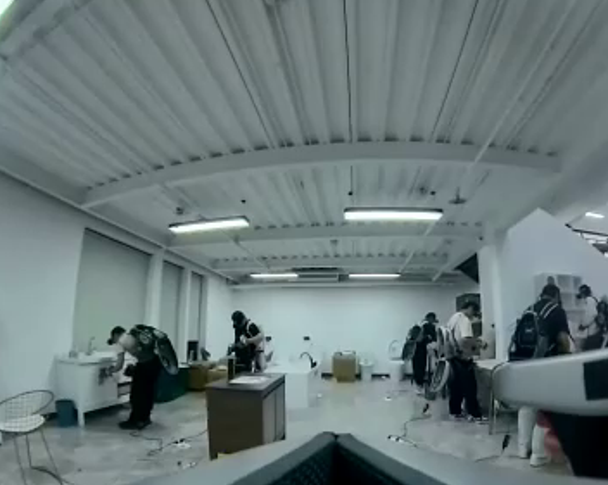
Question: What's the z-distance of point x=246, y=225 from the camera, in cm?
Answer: 329.0 cm.

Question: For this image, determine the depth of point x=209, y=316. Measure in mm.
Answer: 5131 mm.

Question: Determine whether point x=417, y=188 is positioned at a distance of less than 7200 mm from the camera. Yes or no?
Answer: Yes.

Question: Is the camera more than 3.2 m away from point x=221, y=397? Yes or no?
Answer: No.

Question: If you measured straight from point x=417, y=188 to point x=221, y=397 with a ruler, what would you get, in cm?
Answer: 298.8 cm.

